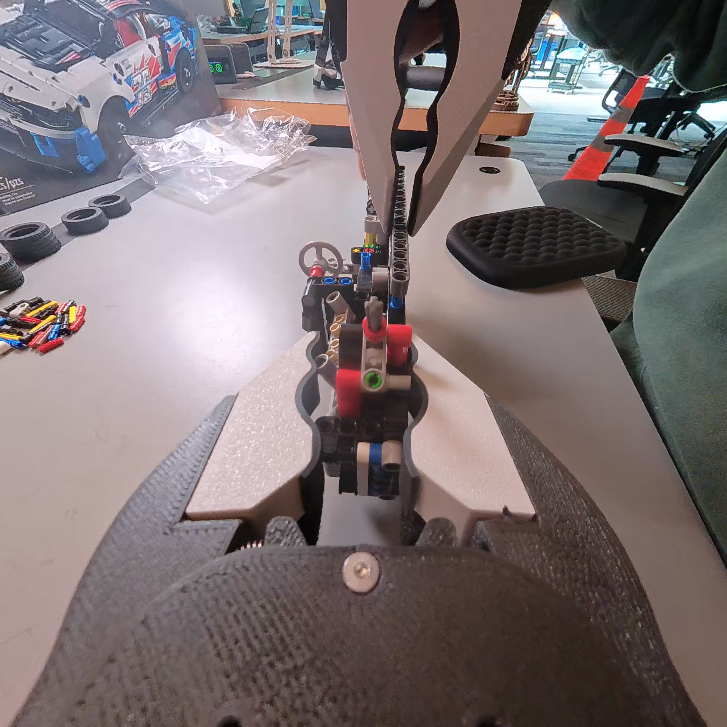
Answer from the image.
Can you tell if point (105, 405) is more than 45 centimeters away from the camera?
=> No
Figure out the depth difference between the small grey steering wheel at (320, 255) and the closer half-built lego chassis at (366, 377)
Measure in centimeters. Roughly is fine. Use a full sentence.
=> The distance from the camera to the small grey steering wheel at (320, 255) minus the distance to the half-built lego chassis at (366, 377) comes out to 7 centimeters.
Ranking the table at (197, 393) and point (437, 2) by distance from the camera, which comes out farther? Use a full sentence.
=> In terms of distance to the camera, between the table at (197, 393) and point (437, 2) the larger belongs to the table at (197, 393).
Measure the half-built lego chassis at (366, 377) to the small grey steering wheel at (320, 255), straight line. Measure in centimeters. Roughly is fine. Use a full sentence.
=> In the real scene, the half-built lego chassis at (366, 377) and the small grey steering wheel at (320, 255) are separated by 10 centimeters, point to point.
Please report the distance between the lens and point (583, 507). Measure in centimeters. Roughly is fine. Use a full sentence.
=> The image puts point (583, 507) at a depth of 6 centimeters.
